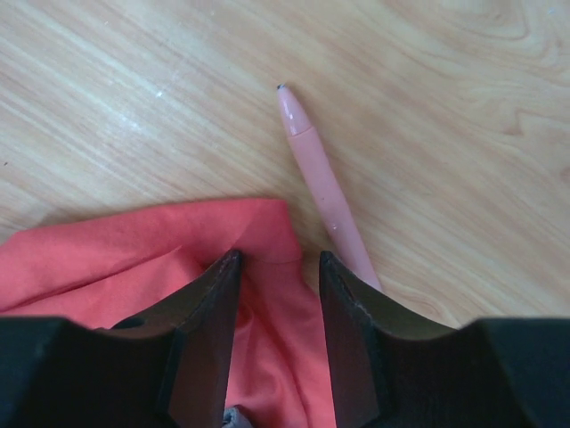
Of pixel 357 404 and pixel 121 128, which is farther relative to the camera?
pixel 121 128

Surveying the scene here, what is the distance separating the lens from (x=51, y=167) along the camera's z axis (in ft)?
0.46

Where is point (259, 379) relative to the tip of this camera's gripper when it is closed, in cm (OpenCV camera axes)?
(-0.4, 5.6, 0.7)

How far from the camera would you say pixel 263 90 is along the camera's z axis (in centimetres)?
12.6

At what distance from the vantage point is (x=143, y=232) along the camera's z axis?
137 mm

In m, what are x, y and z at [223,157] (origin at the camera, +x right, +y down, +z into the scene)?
(-0.023, -0.021, 0.137)

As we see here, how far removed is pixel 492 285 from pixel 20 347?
0.18m

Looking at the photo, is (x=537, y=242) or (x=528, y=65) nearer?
(x=528, y=65)

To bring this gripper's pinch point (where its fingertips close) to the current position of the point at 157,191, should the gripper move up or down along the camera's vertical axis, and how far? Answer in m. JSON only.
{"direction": "up", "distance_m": 0.028}

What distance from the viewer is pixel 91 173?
14.0 centimetres

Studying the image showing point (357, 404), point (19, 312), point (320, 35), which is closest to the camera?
point (357, 404)

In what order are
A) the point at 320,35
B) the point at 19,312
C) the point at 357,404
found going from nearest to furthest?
the point at 357,404
the point at 320,35
the point at 19,312

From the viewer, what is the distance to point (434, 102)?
127 mm

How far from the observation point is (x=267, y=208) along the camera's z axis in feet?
0.45

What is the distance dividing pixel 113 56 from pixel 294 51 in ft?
0.21

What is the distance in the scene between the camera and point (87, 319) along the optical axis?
0.456ft

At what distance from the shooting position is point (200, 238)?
139mm

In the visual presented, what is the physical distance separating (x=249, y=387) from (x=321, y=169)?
10.2cm

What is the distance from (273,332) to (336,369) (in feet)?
0.20

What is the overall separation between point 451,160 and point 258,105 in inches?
3.08

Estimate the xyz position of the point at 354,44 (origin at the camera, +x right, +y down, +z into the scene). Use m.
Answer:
(0.025, -0.058, 0.119)

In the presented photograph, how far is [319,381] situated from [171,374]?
0.12 metres

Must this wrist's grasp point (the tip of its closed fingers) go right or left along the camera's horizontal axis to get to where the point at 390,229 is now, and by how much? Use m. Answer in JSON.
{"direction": "right", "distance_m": 0.053}

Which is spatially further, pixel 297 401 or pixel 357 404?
pixel 297 401

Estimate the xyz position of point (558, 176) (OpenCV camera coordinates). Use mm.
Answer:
(111, -14, 137)

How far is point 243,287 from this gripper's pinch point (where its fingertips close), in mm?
17

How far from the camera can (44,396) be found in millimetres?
32
